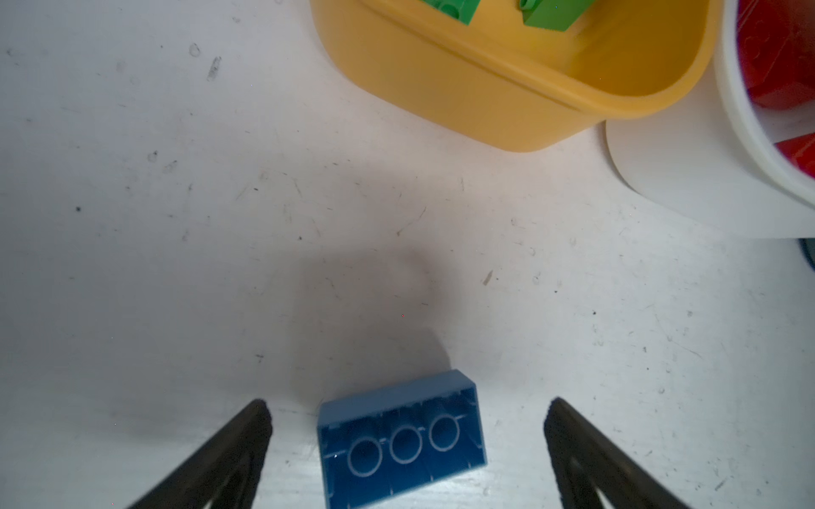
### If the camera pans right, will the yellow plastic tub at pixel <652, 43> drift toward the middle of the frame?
yes

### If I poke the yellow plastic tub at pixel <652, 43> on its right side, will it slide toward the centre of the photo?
yes

